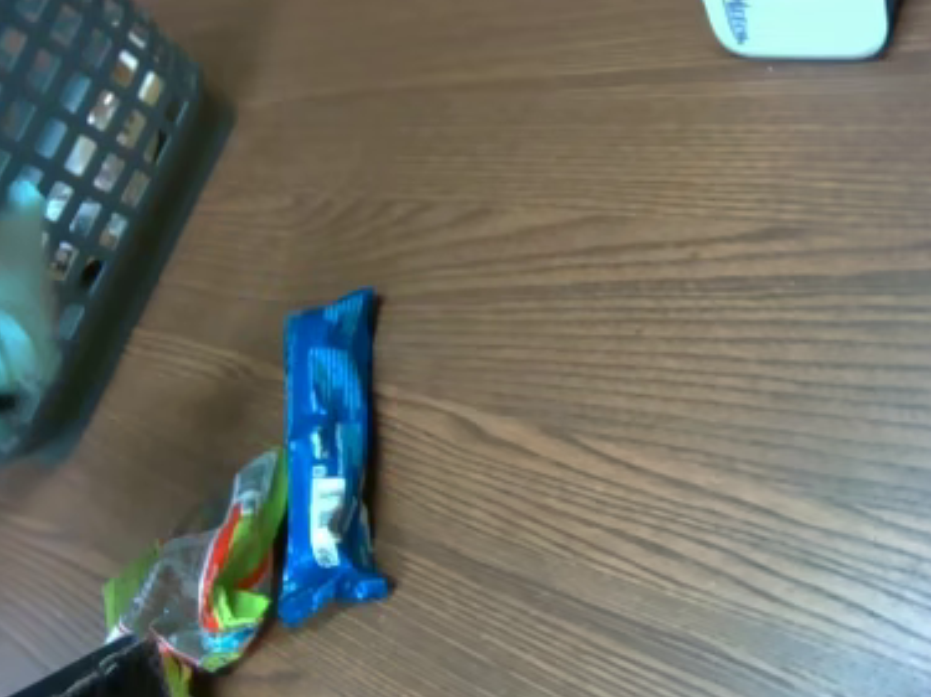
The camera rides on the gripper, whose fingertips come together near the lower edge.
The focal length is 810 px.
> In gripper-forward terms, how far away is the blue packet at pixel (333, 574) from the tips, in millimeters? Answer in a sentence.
The along-axis distance from the fingertips to the blue packet at pixel (333, 574) works out to 256 mm.
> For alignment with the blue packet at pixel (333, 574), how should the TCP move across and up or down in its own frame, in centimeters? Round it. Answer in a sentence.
The in-plane displacement from the gripper axis to the blue packet at pixel (333, 574) amounts to 11 cm left and 18 cm down.
